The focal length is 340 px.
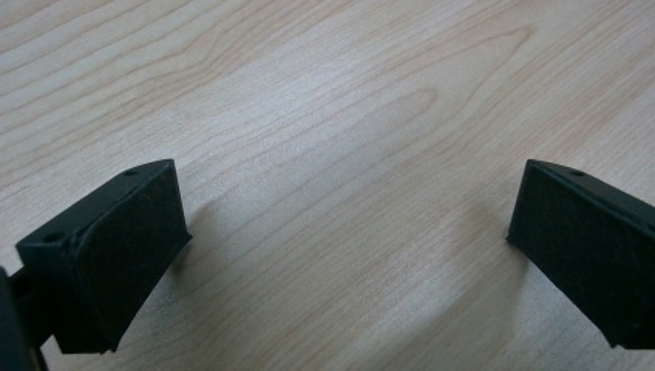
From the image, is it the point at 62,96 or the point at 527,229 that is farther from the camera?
the point at 62,96

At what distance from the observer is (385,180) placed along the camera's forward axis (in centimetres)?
10.9

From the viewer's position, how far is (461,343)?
9.2 centimetres

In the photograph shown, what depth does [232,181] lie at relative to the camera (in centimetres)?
10.8

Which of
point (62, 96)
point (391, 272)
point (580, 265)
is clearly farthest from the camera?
point (62, 96)

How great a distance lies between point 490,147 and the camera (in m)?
0.11

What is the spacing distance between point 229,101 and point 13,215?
0.248ft

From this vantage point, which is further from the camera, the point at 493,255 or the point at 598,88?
the point at 598,88

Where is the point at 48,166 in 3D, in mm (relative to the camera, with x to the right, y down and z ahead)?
(-92, -6, 109)

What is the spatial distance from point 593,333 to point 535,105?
0.08 meters

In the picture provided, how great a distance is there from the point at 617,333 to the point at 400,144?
7.3cm

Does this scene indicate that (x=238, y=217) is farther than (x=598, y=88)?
No

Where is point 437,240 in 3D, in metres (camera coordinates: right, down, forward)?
(0.034, 0.017, 0.102)

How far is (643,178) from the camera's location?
0.11 m

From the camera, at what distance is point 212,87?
4.79 inches

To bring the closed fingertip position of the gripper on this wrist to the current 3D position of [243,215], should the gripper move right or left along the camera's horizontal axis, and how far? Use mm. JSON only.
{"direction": "left", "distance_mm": 31}

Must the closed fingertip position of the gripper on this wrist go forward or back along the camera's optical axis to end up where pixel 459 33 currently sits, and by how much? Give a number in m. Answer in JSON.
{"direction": "forward", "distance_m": 0.025}

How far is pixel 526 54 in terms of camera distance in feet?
0.42

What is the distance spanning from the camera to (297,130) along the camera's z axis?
11.6cm

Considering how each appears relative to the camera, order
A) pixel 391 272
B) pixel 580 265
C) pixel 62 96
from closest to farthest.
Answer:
pixel 580 265 < pixel 391 272 < pixel 62 96

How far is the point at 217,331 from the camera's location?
9.2 cm

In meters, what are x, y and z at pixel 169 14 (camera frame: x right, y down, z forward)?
(-0.064, -0.069, 0.134)

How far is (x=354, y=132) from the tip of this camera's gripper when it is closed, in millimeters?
17

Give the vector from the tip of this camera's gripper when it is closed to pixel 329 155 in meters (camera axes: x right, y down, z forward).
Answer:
(-0.004, -0.006, 0.005)

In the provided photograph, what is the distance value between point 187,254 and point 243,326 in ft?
0.09

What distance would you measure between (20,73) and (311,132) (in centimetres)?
11.0
